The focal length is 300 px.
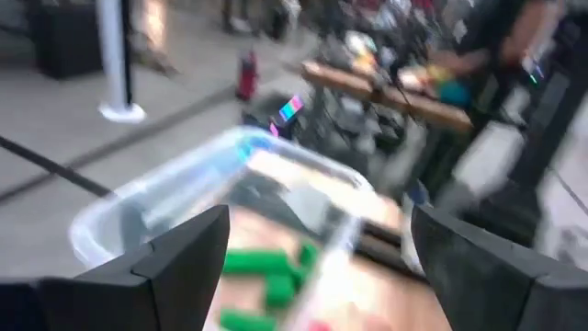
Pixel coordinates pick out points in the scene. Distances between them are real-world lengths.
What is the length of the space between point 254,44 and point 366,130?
10.788 feet

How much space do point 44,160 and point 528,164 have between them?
2.22 m

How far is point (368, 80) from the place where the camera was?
4.671ft

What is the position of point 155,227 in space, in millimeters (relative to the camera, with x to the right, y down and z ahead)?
(-134, 57, 284)

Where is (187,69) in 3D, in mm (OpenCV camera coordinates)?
(-1267, -1157, 3479)

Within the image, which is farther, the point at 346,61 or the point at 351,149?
the point at 351,149

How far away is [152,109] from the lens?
2.51 m

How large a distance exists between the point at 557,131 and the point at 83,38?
3.19 meters

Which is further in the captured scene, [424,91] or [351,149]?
[351,149]

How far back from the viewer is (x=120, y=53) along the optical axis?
6.676 feet

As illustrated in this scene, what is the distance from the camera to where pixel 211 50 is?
4.33 meters

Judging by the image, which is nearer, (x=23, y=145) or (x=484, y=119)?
(x=484, y=119)

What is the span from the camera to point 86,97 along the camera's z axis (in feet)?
8.04

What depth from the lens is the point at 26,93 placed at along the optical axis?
227.4 cm

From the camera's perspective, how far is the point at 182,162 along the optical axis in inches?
11.74

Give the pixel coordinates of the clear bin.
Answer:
[184, 199]

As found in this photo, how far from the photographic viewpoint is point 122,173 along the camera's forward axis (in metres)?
1.78

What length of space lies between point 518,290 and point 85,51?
3296mm
